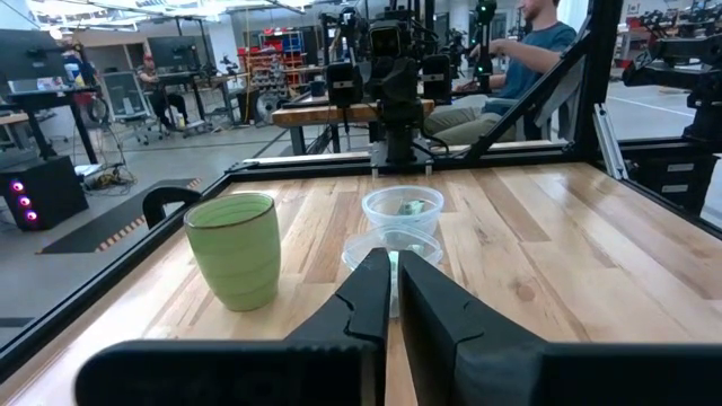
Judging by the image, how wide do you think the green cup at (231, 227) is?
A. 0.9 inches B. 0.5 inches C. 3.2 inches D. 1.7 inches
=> C
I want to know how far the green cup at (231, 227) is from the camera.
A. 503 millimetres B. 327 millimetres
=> B
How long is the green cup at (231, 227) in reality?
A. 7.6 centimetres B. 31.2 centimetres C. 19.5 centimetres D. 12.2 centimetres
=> D
